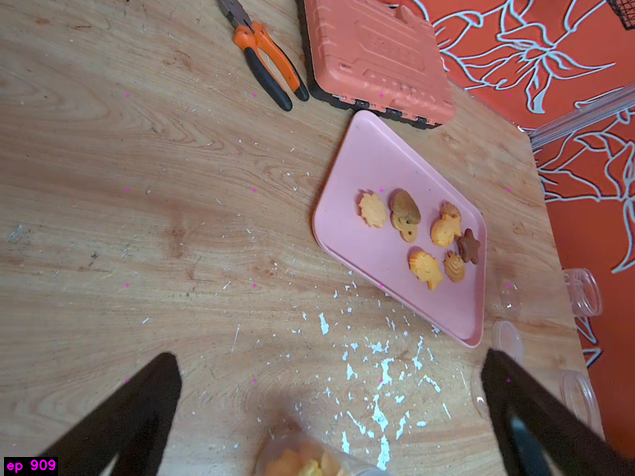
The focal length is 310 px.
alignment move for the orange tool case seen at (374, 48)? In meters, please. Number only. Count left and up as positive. [-0.067, 0.059]
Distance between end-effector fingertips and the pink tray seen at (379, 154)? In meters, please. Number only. 0.389
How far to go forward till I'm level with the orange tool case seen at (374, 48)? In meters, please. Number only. 0.421
